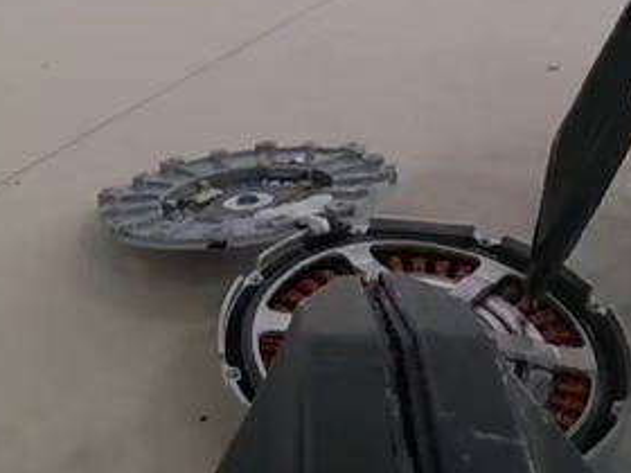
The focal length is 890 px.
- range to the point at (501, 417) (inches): 3
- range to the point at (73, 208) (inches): 11
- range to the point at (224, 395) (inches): 9
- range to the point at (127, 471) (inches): 8
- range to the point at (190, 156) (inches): 13
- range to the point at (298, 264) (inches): 9
